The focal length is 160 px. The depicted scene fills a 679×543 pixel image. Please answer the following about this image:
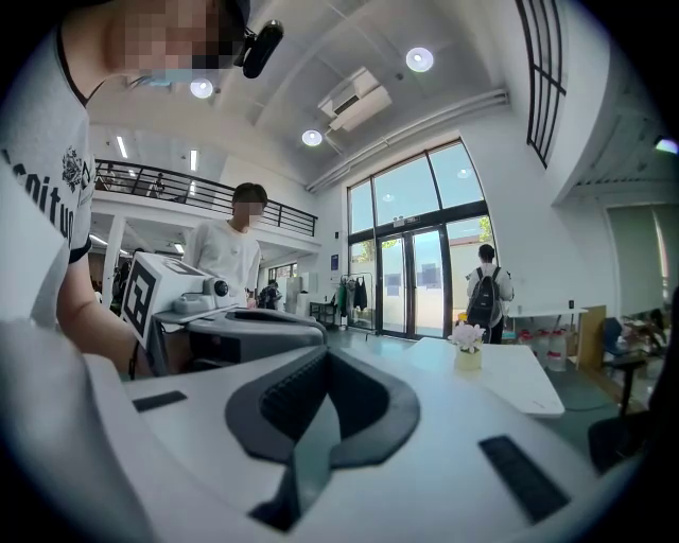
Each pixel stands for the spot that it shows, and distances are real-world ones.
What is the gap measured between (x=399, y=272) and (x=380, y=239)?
38.81 inches

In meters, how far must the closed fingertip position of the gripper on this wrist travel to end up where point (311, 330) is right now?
0.014

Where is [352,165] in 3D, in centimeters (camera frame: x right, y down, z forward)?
(56.7, -301.4, 414.2)

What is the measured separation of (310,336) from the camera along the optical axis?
4.30 inches

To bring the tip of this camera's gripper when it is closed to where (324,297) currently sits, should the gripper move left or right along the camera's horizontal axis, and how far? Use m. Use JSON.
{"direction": "left", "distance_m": 0.263}

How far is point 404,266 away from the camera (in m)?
3.435

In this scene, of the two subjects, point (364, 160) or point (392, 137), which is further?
point (364, 160)

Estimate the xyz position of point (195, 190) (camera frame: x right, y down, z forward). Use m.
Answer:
(-3.383, -1.965, 2.975)

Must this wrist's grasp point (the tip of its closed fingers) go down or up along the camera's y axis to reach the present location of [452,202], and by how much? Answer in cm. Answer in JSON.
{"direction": "up", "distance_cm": 147.2}

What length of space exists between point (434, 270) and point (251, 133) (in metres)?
5.768

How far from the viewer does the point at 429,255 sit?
3081mm

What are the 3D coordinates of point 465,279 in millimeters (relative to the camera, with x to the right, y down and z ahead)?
(2529, 182, 2557)

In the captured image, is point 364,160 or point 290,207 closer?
point 364,160

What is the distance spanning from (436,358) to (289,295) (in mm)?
5089

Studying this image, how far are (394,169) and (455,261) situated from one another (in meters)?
2.839

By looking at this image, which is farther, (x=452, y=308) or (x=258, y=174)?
(x=258, y=174)

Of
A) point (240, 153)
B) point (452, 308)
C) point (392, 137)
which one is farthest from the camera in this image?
point (240, 153)

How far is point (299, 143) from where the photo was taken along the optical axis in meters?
3.956

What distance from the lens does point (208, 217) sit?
3.096 meters

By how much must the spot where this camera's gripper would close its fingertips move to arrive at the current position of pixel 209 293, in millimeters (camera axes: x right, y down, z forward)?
(-120, -29, 33)

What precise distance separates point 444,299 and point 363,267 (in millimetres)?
2111

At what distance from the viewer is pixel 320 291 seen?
482.2 centimetres

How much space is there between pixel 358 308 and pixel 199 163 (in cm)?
606.2

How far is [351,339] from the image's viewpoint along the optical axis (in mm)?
3405

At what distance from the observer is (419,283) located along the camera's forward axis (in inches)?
124.90

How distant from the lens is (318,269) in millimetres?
5000

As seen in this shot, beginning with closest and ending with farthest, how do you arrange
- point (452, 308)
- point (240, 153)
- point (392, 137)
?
point (452, 308)
point (392, 137)
point (240, 153)
